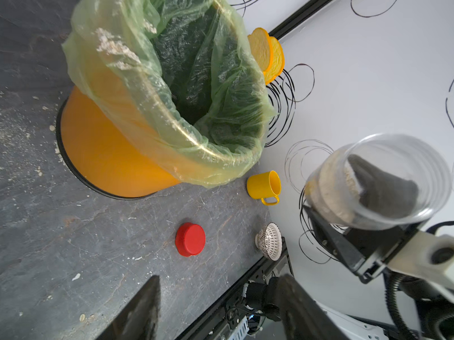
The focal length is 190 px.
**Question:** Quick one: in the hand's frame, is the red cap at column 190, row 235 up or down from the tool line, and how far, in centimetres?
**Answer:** It's 22.9 centimetres down in the gripper's frame.

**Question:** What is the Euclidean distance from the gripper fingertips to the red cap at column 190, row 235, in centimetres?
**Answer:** That's about 35.5 centimetres.

